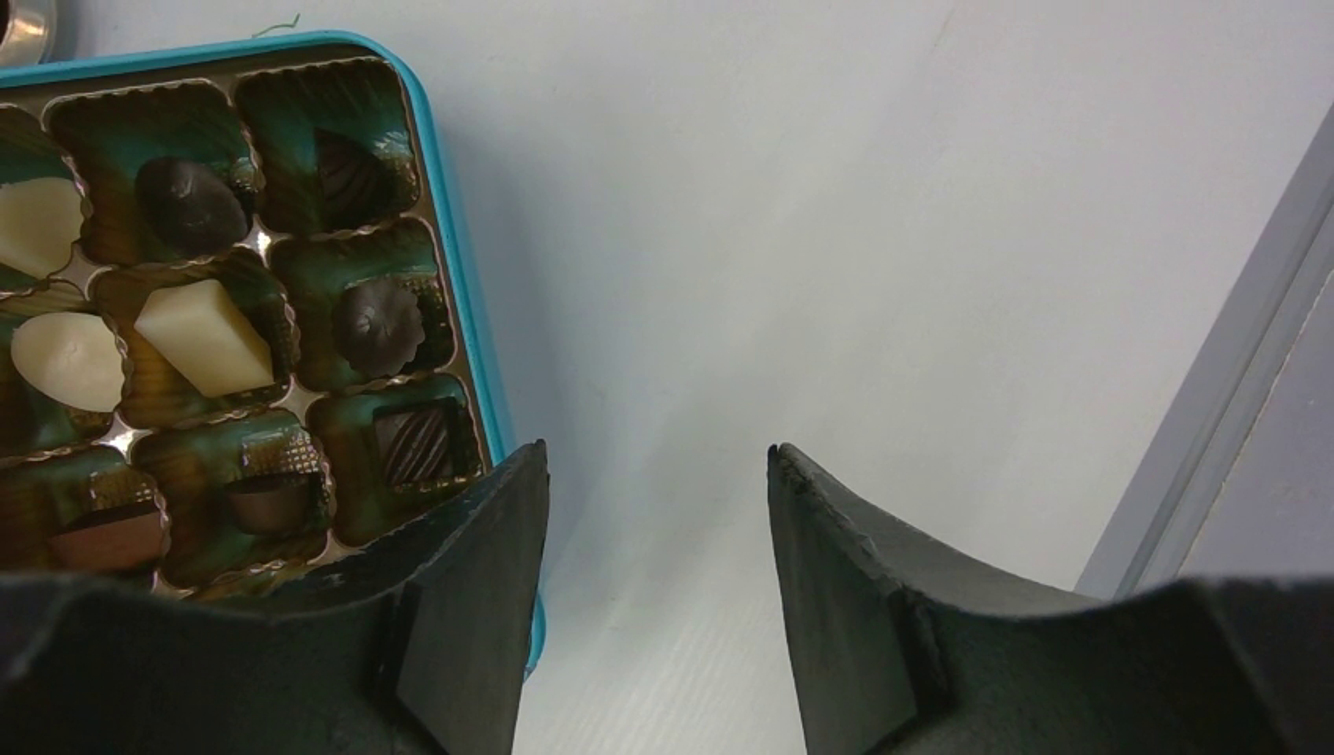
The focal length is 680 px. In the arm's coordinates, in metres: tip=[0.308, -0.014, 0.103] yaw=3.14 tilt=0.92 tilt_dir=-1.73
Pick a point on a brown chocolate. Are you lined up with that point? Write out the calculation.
Brown chocolate: pixel (271, 499)
Where the gripper would land, going straight down: (605, 431)
Error right in the picture ≈ -0.094 m
Error up in the picture ≈ -0.014 m
Picture right, in the arm's axes = (cos(yaw), sin(yaw)) = (cos(3.14), sin(3.14)) = (-1.000, 0.002)
Picture up, in the arm's axes = (-sin(yaw), cos(yaw)) = (-0.002, -1.000)
Move = error right · picture right + error up · picture up = -0.094 · (-1.000, 0.002) + (-0.014) · (-0.002, -1.000) = (0.094, 0.014) m
Target = tip + move = (0.308, -0.014) + (0.094, 0.014) = (0.402, 0.000) m
Length of the move = √(0.094² + 0.014²) = 0.095 m
Lined up (within 0.02 m)? 0.095 ≥ 0.02, so no
